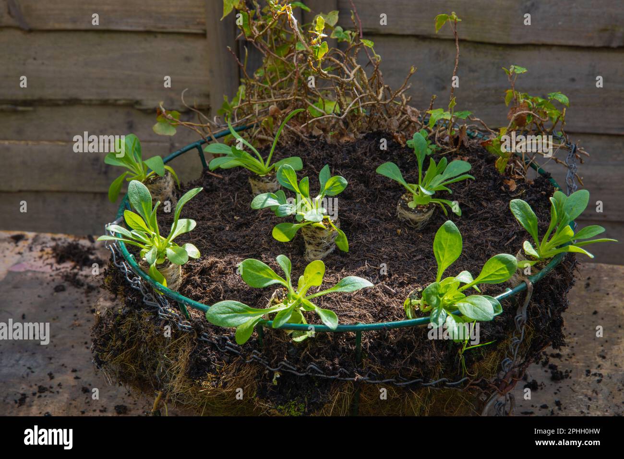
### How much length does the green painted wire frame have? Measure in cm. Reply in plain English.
around 33.3cm

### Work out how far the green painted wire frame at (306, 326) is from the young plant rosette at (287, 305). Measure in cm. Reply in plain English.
Just about 4.3cm.

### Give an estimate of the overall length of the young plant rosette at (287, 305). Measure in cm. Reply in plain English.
13.1cm, roughly.

